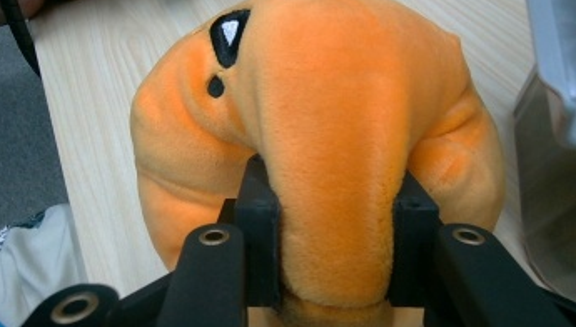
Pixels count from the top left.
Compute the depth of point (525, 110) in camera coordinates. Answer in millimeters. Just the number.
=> 202
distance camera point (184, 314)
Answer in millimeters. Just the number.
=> 52
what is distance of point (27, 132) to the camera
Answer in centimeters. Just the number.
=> 109.9
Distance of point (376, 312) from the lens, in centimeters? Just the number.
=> 7.9
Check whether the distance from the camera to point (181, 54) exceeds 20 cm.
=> no
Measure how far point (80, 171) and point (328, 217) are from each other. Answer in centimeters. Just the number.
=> 20.6
